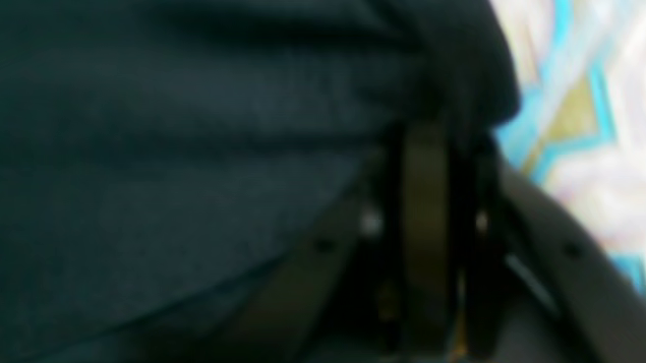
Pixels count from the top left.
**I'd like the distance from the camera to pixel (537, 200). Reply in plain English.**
Pixel (537, 200) sits 8.7 centimeters from the camera.

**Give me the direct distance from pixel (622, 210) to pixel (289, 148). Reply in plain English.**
The distance of pixel (622, 210) from pixel (289, 148) is about 9.8 centimeters.

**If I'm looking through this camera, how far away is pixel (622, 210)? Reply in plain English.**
The range from the camera to pixel (622, 210) is 13.7 centimeters.

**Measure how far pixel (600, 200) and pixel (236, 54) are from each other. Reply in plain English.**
The distance from pixel (600, 200) to pixel (236, 54) is 11.5 centimeters.

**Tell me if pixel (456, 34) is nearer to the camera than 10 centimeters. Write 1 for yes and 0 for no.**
0

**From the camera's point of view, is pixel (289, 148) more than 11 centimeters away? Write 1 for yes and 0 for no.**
1

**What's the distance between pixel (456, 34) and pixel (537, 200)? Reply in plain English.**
As the crow flies, pixel (456, 34) to pixel (537, 200) is 7.1 centimeters.

